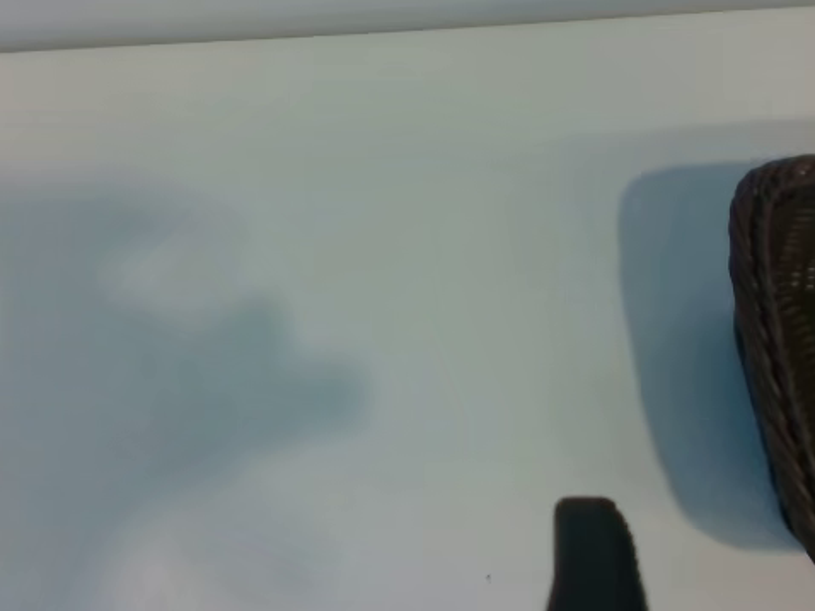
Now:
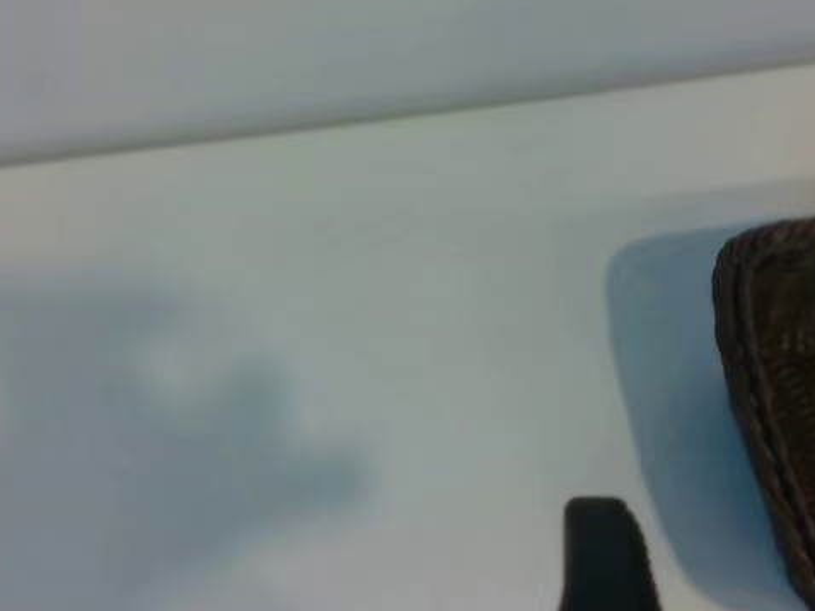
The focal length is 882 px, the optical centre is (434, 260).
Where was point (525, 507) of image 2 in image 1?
[523, 432]
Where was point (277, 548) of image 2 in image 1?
[270, 460]
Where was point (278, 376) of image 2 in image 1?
[277, 289]
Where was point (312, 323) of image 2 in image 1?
[314, 237]
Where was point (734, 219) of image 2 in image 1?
[750, 154]
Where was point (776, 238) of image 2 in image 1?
[798, 172]
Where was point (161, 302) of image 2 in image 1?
[158, 208]
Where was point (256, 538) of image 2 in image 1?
[250, 449]
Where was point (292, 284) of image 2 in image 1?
[294, 196]
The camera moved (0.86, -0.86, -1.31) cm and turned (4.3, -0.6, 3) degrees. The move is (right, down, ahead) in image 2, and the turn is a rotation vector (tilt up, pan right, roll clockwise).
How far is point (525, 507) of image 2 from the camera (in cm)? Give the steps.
Same point in image 1: (523, 432)
Lens distortion: small
Corrected for the turn = (523, 432) rotated by (-4.3, 0.6, -3) degrees = (545, 497)
Parallax in x = 545 − 525 = 20 px
Pixels from centre = 545 − 434 = 111 px
Depth = (focal length × move right − pixels from centre × move ahead) / parallax = (882 × 0.86 − 111 × (-1.31)) / 20 = (758.52 − (-145.41)) / 20 = 903.93 / 20 = 45.2 cm
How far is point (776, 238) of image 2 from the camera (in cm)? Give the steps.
Same point in image 1: (798, 172)
Lens distortion: small
Corrected for the turn = (798, 172) rotated by (-4.3, 0.6, -3) degrees = (803, 219)
Parallax in x = 803 − 776 = 27 px
Pixels from centre = 803 − 434 = 369 px
Depth = (focal length × move right − pixels from centre × move ahead) / parallax = (882 × 0.86 − 369 × (-1.31)) / 27 = (758.52 − (-483.39)) / 27 = 1241.91 / 27 = 46.0 cm
